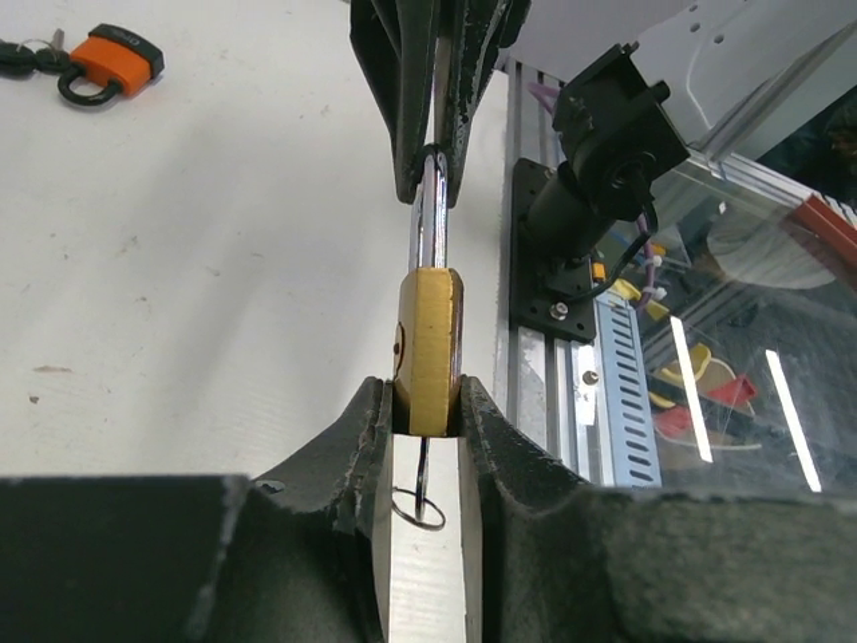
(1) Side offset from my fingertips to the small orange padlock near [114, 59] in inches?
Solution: 8.6 left
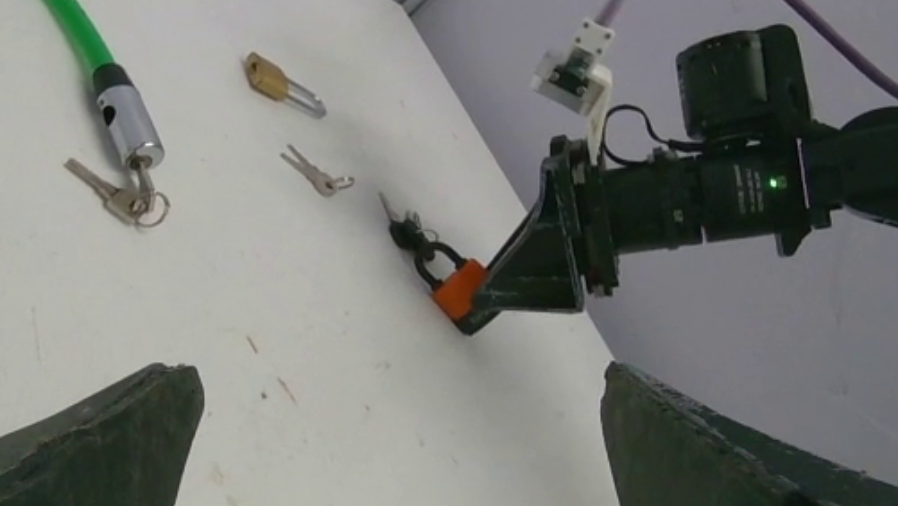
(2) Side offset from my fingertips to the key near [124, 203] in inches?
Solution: 5.1 left
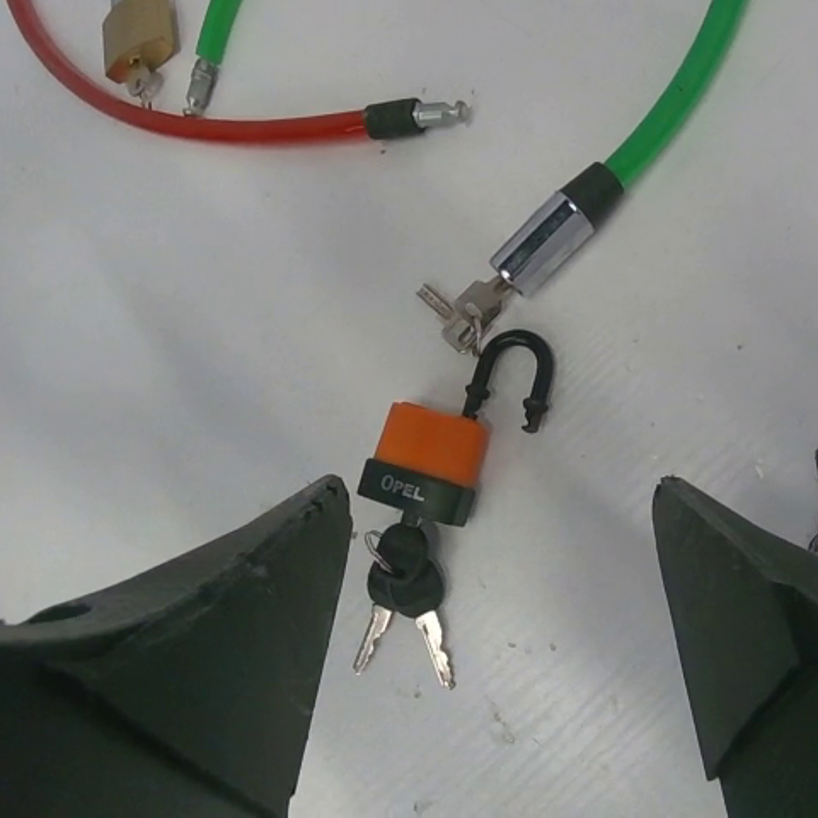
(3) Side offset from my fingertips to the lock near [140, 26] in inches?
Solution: 8.5 left
